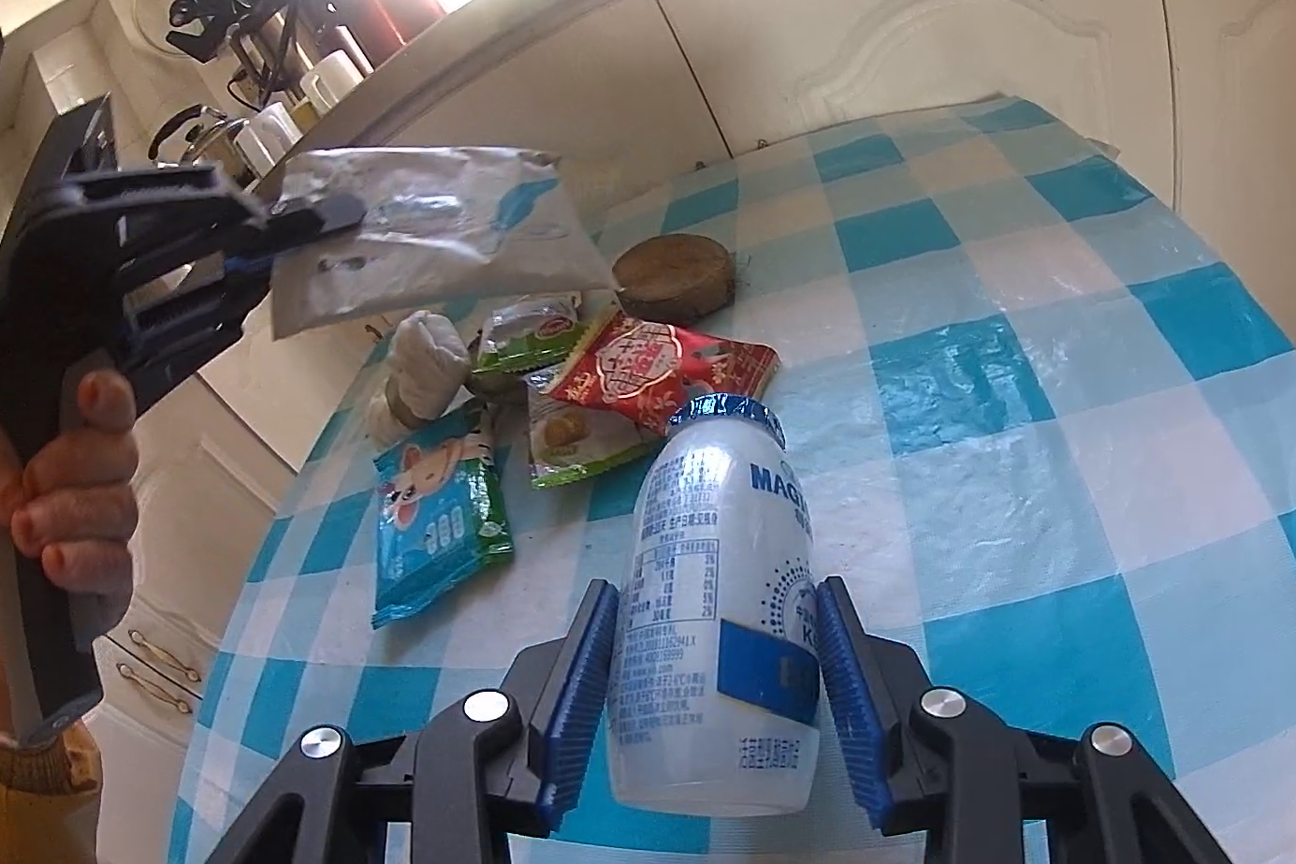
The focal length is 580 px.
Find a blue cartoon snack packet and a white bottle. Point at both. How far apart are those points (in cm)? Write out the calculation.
Blue cartoon snack packet: at (441, 521), depth ≈ 22.4 cm
White bottle: at (711, 711), depth ≈ 8.8 cm
Offset in the image plane ≈ 11.9 cm
Depth offset = 22.4 - 8.8 = 13.6 cm
Distance = sqrt(offset in the image plane^2 + depth offset^2) = sqrt(11.9^2 + 13.6^2) = 18.1 cm
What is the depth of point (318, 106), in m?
0.500
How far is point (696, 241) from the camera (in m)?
0.297
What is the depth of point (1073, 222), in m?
0.216
